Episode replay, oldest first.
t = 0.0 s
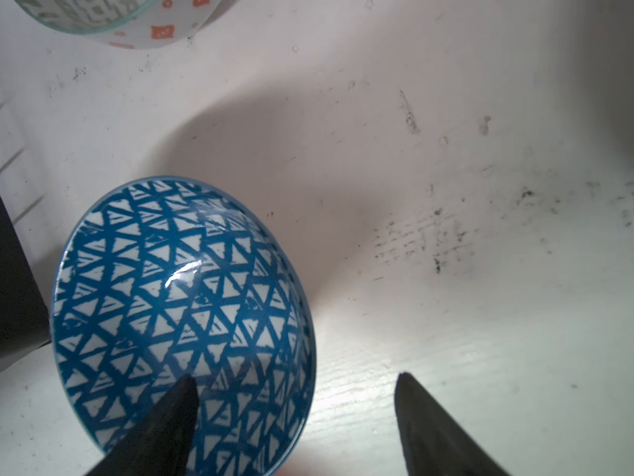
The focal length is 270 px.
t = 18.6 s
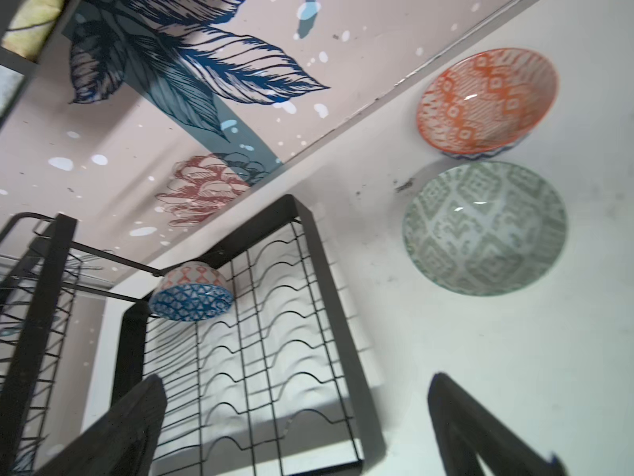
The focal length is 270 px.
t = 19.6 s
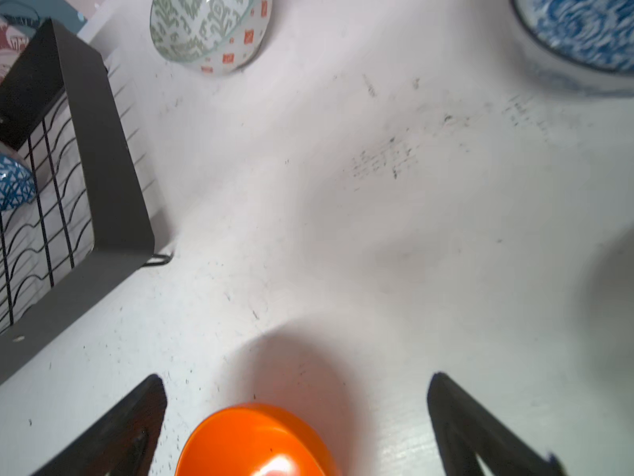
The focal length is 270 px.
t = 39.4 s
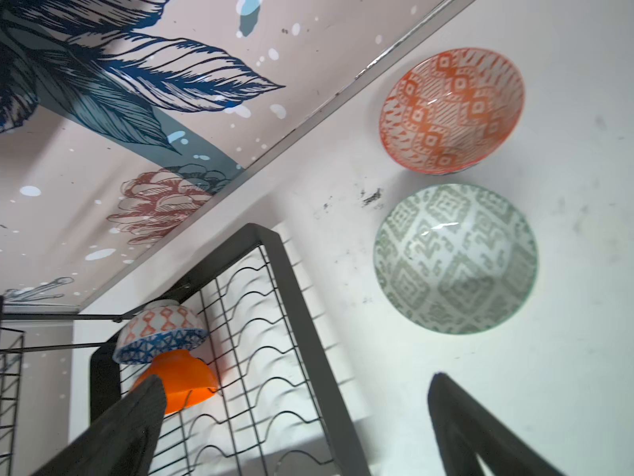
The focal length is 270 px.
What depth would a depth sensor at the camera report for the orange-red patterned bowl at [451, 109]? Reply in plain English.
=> Relative to the camera, the orange-red patterned bowl at [451, 109] sits at a depth of 295 millimeters.
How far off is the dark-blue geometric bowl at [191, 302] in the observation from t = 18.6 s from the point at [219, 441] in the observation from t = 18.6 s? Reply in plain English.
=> The point at [219, 441] in the observation from t = 18.6 s and the dark-blue geometric bowl at [191, 302] in the observation from t = 18.6 s are 171 millimeters apart.
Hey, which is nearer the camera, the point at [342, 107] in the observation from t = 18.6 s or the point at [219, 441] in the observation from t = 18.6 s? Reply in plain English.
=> Depth-wise, of the point at [342, 107] in the observation from t = 18.6 s and the point at [219, 441] in the observation from t = 18.6 s, the nearer is the point at [219, 441] in the observation from t = 18.6 s.
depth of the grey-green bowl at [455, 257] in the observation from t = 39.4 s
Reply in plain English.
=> The grey-green bowl at [455, 257] in the observation from t = 39.4 s is at a depth of 276 millimeters.
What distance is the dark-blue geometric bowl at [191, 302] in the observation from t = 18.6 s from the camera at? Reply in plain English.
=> Judging by eye, the dark-blue geometric bowl at [191, 302] in the observation from t = 18.6 s is 375 millimeters from the camera.
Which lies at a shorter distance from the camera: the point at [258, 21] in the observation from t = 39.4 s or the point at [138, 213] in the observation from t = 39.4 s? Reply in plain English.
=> Comparing how far the point at [258, 21] in the observation from t = 39.4 s and the point at [138, 213] in the observation from t = 39.4 s are from the camera, the nearer is the point at [258, 21] in the observation from t = 39.4 s.
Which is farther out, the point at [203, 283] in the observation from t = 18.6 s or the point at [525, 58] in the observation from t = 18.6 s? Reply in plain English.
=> Comparing the point at [525, 58] in the observation from t = 18.6 s and the point at [203, 283] in the observation from t = 18.6 s, the more distant object is the point at [203, 283] in the observation from t = 18.6 s.
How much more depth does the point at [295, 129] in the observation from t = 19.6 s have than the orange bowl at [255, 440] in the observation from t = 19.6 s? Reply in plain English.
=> Compared with the orange bowl at [255, 440] in the observation from t = 19.6 s, the point at [295, 129] in the observation from t = 19.6 s is farther from the lens by 42 millimeters.
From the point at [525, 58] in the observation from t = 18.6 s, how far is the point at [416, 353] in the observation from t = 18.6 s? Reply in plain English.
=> Taking depth into account, the point at [525, 58] in the observation from t = 18.6 s and the point at [416, 353] in the observation from t = 18.6 s are 293 millimeters apart.
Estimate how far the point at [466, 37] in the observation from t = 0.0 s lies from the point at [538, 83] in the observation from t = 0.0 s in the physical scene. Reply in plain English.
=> distance from the point at [538, 83] in the observation from t = 0.0 s to the point at [466, 37] in the observation from t = 0.0 s is roughly 36 millimeters
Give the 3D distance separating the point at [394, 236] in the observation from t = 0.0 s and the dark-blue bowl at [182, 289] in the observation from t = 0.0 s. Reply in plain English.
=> The distance of the point at [394, 236] in the observation from t = 0.0 s from the dark-blue bowl at [182, 289] in the observation from t = 0.0 s is about 115 millimeters.
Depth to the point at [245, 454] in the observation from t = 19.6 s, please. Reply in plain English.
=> Along the camera's viewing axis, the point at [245, 454] in the observation from t = 19.6 s is 186 millimeters out.
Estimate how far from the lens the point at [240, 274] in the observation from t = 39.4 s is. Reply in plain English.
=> The estimated depth of the point at [240, 274] in the observation from t = 39.4 s from the camera is 377 millimeters.
